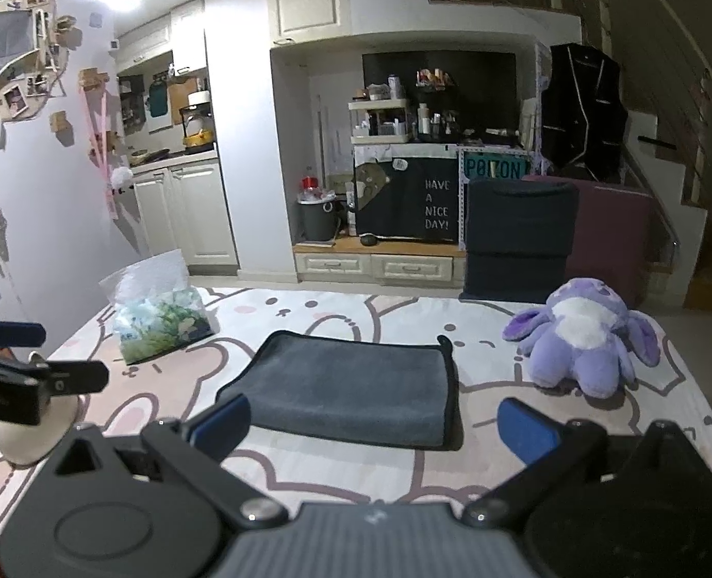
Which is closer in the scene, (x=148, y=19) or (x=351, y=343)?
(x=351, y=343)

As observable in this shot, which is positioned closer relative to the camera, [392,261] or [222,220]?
[392,261]

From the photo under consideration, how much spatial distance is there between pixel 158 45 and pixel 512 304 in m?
2.728

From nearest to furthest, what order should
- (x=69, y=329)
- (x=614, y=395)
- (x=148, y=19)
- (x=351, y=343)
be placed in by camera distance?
1. (x=614, y=395)
2. (x=351, y=343)
3. (x=69, y=329)
4. (x=148, y=19)

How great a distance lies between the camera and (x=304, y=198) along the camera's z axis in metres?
2.324

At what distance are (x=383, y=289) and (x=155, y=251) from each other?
1825 millimetres

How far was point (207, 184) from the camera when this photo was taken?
234.0cm

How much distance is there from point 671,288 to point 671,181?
0.704m

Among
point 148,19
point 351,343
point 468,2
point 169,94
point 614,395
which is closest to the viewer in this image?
point 614,395

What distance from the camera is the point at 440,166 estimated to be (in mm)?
2006

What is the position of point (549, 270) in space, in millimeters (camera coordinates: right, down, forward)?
(670, -70, 1211)

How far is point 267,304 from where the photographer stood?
0.726 m

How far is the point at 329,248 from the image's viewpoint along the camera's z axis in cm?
234.0

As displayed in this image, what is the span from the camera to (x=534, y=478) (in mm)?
60

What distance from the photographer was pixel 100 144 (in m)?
0.973

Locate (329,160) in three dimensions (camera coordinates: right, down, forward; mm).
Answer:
(-185, -882, 2528)

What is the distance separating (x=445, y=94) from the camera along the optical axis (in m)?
1.906

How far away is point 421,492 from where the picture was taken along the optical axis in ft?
1.144

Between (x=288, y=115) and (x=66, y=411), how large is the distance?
211.0 cm

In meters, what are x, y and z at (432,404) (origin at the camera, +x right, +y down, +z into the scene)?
(0.091, 0.138, 0.439)

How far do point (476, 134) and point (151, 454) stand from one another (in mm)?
2415

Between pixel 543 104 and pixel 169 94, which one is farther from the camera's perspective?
pixel 169 94

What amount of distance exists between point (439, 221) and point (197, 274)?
5.870 feet
